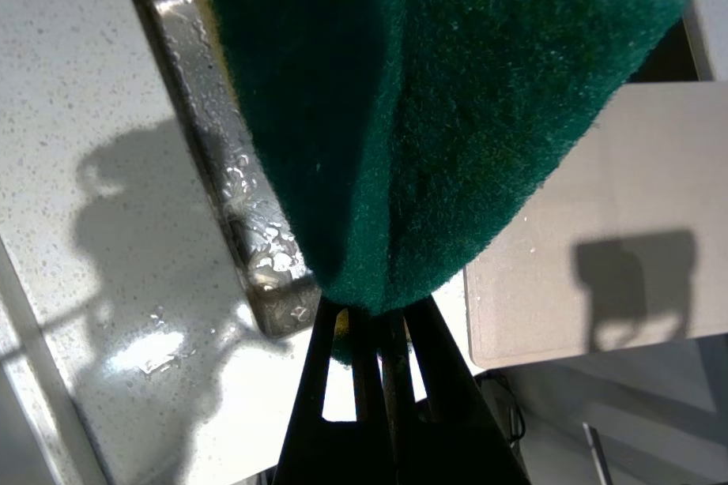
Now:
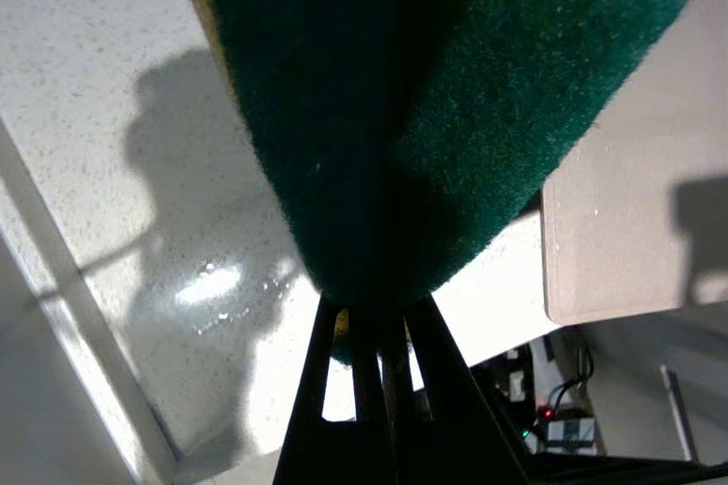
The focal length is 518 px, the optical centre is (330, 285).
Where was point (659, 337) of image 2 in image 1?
[580, 394]
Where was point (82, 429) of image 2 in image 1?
[23, 462]
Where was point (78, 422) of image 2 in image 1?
[20, 455]
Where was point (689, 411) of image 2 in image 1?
[610, 466]
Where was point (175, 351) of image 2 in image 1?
[122, 390]
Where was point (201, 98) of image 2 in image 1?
[161, 153]
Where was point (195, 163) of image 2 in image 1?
[153, 211]
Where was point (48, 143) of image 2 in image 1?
[11, 186]
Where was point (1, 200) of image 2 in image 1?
out of view
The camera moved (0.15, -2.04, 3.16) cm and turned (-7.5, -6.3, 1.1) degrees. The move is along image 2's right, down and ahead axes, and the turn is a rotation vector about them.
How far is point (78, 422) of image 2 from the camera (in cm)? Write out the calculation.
In image 1: (20, 455)
Lens distortion: small
With the camera's turn undone = (20, 455) rotated by (7.5, 6.3, -1.1) degrees = (104, 380)
Parallax in y = 380 - 422 = -42 px
Pixels from centre = 380 - 285 = 95 px
Depth = (focal length · move down - pixels from centre · move ahead) / parallax = (518 · (-2.04) - 95 · 3.16) / (-42) = (-1056.72 - 300.2) / (-42) = -1356.92 / (-42) = 32.3 cm
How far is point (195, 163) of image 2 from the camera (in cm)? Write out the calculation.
In image 1: (153, 211)
Lens distortion: small
With the camera's turn undone = (153, 211) rotated by (7.5, 6.3, -1.1) degrees = (209, 146)
Parallax in y = 146 - 163 = -17 px
Pixels from centre = 146 - 285 = -139 px
Depth = (focal length · move down - pixels from centre · move ahead) / parallax = (518 · (-2.04) - (-139) · 3.16) / (-17) = (-1056.72 - (-439.24)) / (-17) = -617.48 / (-17) = 36.3 cm
